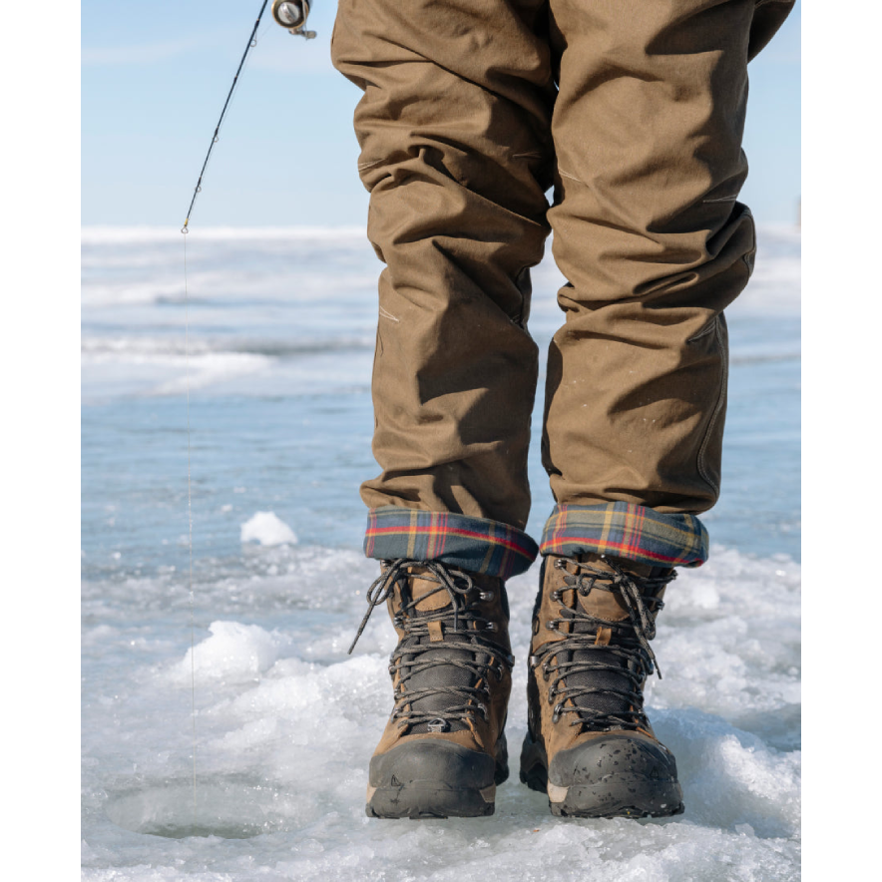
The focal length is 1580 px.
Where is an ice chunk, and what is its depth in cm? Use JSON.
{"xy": [229, 654], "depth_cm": 169.7}
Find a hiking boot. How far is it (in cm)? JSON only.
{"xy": [597, 691], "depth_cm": 140.0}
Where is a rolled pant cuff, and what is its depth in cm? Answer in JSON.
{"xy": [448, 541], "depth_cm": 142.8}
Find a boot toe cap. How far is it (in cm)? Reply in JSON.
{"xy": [613, 760], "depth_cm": 132.9}
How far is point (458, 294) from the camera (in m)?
1.435
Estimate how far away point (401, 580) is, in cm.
145.5
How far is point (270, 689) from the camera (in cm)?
160.6
